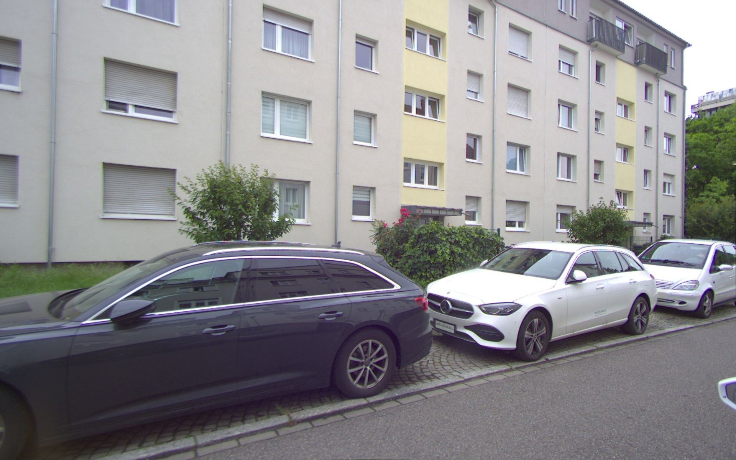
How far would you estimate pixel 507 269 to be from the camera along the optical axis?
581 centimetres

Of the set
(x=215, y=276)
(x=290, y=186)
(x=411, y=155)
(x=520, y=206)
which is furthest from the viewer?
(x=520, y=206)

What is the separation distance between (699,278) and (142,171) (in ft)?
46.3

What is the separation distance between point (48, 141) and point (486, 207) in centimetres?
1582

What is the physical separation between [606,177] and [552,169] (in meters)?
5.29

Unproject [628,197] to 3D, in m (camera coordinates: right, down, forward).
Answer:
(16.54, -2.17, 24.23)

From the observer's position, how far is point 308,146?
13.2 m

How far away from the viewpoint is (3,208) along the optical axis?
30.2 feet

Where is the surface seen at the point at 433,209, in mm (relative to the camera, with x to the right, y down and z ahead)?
(2455, -879, 14696)

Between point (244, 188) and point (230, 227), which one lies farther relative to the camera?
point (244, 188)

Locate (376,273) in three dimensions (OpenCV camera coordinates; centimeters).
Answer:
(6, 42, 413)

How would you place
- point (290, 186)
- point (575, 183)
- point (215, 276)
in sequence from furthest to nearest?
1. point (575, 183)
2. point (290, 186)
3. point (215, 276)

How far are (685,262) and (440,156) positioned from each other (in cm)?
959

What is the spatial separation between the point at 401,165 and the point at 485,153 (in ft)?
12.9

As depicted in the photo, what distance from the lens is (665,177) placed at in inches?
1067

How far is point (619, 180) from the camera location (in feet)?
77.3

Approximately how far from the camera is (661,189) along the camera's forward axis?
2691 centimetres

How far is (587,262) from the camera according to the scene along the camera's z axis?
5951 millimetres

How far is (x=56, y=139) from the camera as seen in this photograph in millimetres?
9688

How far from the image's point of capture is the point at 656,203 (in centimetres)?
2608

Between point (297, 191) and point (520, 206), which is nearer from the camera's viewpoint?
point (297, 191)

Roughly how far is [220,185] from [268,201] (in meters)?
1.22

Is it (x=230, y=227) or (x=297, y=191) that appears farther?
(x=297, y=191)
